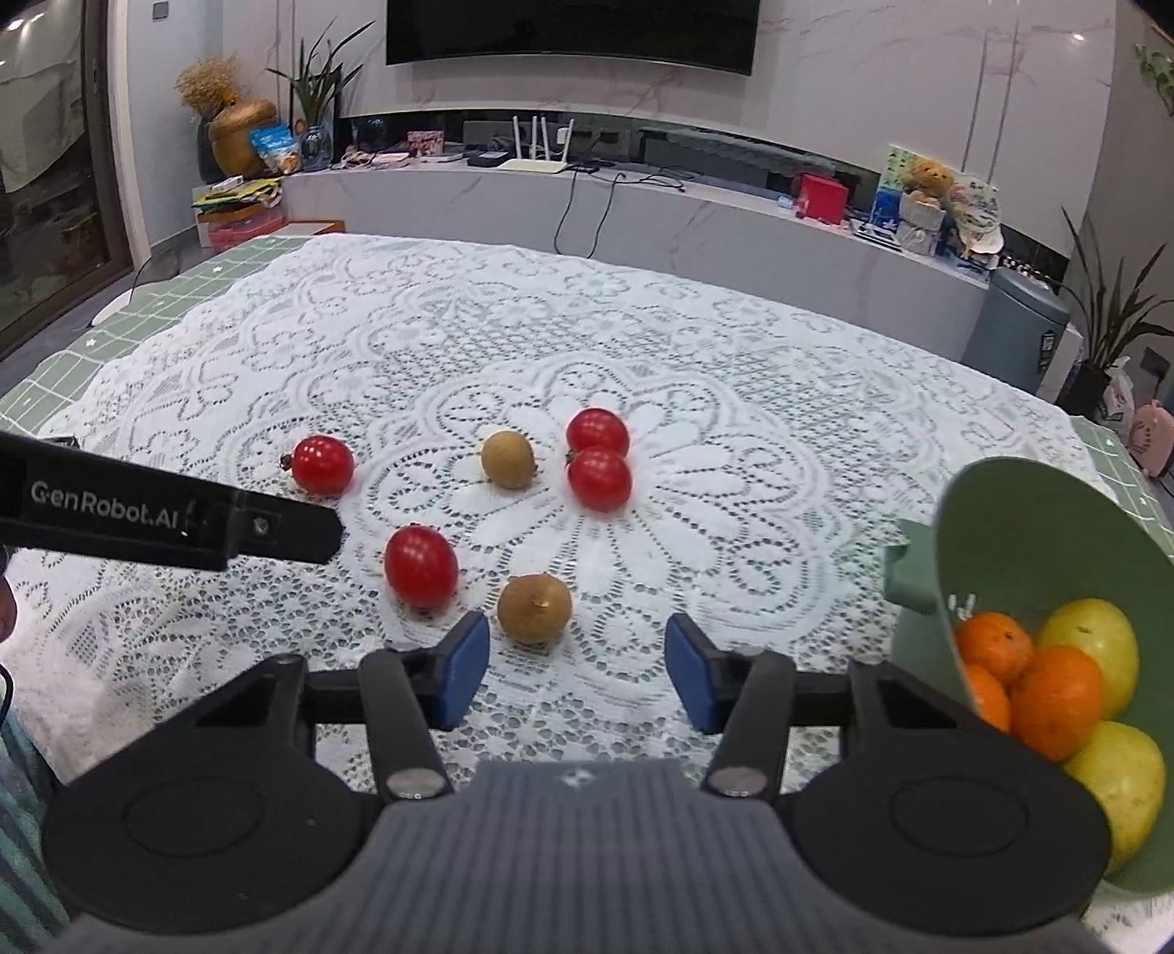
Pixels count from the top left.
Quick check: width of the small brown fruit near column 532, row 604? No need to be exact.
1 inch

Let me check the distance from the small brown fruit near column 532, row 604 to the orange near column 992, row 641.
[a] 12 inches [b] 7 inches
b

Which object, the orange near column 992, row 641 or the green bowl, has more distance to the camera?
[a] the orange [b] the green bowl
b

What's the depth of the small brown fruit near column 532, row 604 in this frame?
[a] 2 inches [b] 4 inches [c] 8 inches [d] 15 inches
c

